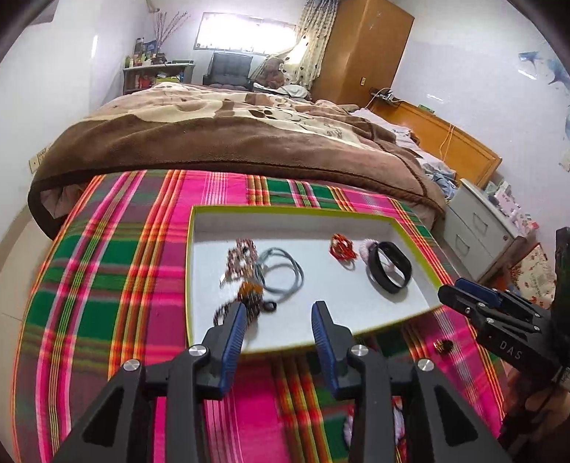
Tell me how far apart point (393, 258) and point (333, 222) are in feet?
0.297

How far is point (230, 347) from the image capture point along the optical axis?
0.265ft

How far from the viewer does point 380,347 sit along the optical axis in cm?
18.2

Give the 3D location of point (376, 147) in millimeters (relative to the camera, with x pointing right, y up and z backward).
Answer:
(502, 471, -1114)

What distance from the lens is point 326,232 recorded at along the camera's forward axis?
28.7 centimetres

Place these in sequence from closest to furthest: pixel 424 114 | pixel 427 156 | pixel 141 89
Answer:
pixel 427 156 < pixel 424 114 < pixel 141 89

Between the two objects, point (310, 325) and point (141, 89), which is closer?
point (310, 325)

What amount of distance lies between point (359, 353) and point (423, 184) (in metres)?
1.020

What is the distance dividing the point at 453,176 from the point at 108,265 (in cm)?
157.1

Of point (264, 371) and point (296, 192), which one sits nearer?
point (264, 371)

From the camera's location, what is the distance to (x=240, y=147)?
619mm

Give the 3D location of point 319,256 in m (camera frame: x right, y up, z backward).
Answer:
(0.040, -0.028, -0.254)

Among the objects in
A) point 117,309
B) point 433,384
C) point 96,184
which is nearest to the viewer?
point 433,384

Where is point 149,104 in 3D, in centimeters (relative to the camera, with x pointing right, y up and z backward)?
(-52.2, 51.3, -66.8)

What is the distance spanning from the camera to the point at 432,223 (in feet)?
3.020

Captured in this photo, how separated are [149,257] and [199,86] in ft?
5.944

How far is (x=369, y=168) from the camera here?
2.526 ft

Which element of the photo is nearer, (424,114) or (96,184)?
(96,184)

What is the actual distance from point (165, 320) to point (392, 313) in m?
0.226

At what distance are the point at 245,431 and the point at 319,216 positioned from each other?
0.237 metres

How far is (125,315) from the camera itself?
0.142 meters

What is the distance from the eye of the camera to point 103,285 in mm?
153

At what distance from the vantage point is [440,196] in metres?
0.898
